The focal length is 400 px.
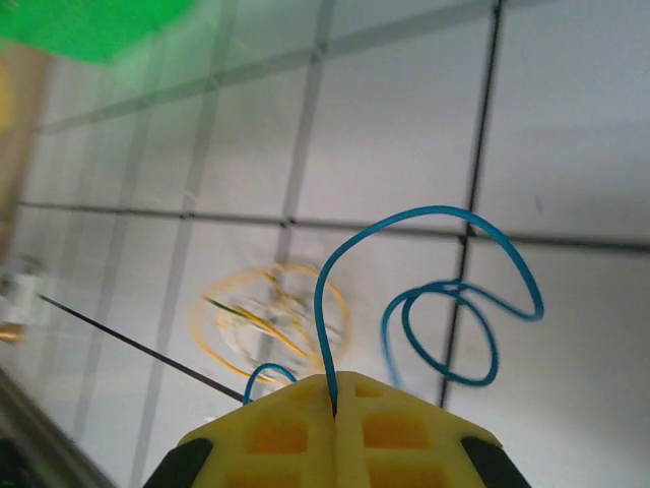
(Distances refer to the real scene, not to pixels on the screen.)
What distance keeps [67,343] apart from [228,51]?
303 millimetres

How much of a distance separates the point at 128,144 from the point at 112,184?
0.040 meters

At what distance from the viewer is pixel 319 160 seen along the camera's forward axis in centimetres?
21.6

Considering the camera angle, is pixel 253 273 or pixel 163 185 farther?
pixel 163 185

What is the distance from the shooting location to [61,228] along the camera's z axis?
433 millimetres

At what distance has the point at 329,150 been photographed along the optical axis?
0.697 feet

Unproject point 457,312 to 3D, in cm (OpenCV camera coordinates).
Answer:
(5.2, 2.5, 15.8)

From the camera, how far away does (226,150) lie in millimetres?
269

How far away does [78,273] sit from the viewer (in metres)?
0.385

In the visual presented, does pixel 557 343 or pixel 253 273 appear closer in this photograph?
pixel 557 343

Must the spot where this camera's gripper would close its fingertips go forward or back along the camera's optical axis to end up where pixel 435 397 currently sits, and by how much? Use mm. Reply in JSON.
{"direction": "forward", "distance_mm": 65}

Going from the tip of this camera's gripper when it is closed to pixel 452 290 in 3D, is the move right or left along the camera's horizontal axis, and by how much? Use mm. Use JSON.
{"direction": "right", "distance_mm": 49}

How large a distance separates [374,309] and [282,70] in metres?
0.159

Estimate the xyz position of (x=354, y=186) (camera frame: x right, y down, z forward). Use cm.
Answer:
(1.5, -3.0, 19.9)

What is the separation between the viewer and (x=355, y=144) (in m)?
0.203

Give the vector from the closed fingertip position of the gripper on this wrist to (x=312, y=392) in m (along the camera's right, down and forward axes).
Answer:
(-0.005, -0.005, -0.012)

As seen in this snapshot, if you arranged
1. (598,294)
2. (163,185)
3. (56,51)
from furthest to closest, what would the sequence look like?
(56,51) → (163,185) → (598,294)

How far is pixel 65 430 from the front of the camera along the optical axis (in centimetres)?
35.0

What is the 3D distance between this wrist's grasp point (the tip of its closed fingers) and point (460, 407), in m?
0.080

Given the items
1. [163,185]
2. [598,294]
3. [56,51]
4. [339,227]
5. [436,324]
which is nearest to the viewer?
[598,294]

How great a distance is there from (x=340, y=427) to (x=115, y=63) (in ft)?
1.533

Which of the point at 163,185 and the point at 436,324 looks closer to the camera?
the point at 436,324

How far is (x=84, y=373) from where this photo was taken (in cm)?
34.5

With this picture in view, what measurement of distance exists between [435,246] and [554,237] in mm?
44

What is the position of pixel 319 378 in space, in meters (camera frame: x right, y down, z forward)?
(-0.001, 0.028, 0.087)

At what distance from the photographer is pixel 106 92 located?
0.418 m

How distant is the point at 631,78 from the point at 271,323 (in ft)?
0.606
